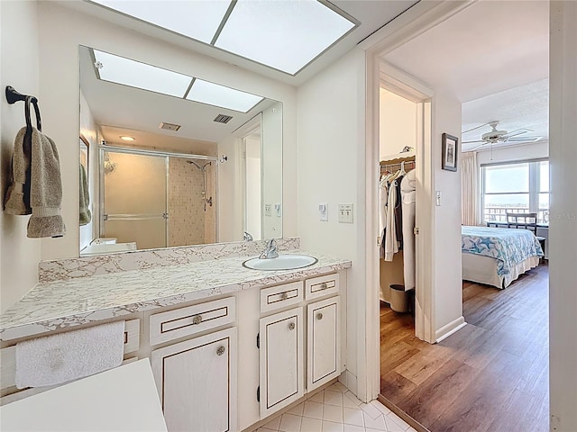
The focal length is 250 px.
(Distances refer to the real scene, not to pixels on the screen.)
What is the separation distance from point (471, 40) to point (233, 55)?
1.47 meters

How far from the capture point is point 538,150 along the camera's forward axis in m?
5.34

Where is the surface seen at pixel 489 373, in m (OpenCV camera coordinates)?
(1.42, 1.11, 1.75)

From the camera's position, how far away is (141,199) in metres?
1.55

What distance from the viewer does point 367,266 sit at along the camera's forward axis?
153 centimetres

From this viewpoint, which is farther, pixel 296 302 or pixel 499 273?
pixel 499 273

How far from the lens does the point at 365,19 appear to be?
133 centimetres

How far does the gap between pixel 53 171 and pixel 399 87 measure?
86.7 inches

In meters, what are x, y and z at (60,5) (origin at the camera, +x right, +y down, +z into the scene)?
(-1.13, -1.05, 1.24)

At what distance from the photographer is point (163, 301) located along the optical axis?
39.1 inches

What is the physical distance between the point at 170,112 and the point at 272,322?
1.47 metres

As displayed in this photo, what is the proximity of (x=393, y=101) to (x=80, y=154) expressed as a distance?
109 inches

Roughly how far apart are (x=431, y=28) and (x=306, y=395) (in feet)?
7.16

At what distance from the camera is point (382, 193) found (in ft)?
8.84

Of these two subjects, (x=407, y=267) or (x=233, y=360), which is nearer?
(x=233, y=360)

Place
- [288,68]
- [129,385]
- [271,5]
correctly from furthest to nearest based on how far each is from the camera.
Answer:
[288,68] > [271,5] > [129,385]

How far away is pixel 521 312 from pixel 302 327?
2.76 m

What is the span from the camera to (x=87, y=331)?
0.87 meters

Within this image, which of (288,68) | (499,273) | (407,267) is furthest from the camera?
(499,273)

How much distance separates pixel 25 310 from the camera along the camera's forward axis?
2.95 feet

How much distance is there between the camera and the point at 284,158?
6.73 feet

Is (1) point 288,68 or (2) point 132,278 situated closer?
(2) point 132,278

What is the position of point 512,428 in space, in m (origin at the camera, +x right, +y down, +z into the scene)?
(1.18, 1.13, 1.32)
